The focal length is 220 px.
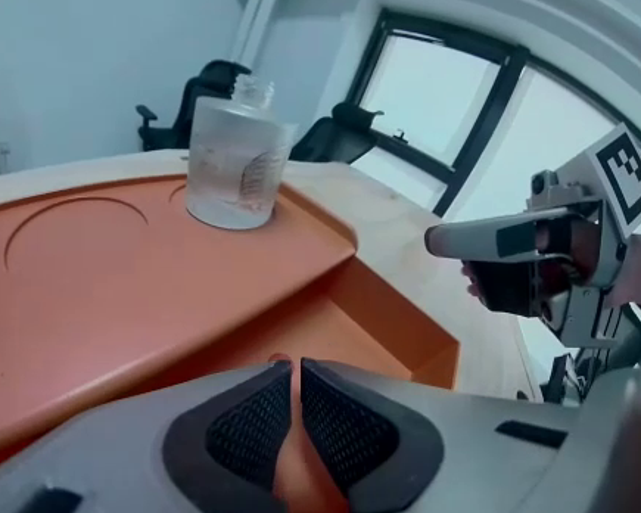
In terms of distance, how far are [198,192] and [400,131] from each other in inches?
61.62

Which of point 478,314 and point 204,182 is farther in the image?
point 478,314

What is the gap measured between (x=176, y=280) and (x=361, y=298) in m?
0.148

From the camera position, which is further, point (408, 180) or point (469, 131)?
point (408, 180)

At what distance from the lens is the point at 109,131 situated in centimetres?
107.6

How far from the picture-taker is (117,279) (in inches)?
2.84

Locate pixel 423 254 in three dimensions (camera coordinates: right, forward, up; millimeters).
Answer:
(215, 452, 4)

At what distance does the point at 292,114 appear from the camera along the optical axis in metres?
1.376

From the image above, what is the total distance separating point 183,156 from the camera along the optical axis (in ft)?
1.207

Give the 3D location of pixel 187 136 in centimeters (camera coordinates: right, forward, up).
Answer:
(-76.5, 107.0, 71.9)

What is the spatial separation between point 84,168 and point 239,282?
0.365 metres

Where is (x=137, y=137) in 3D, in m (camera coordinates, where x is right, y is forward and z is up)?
(-1.414, 1.274, 0.952)

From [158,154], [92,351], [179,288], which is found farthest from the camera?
[158,154]

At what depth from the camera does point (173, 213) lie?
0.403ft

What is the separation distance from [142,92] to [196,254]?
198.7 centimetres

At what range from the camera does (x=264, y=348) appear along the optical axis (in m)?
0.147

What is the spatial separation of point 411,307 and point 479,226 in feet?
0.253

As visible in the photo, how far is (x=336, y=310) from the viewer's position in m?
0.205

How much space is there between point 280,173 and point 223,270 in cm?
7.4

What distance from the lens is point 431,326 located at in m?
0.167

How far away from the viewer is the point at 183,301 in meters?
0.082

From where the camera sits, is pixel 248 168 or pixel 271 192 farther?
pixel 271 192

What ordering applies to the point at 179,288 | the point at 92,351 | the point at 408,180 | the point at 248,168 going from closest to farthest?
1. the point at 92,351
2. the point at 179,288
3. the point at 248,168
4. the point at 408,180
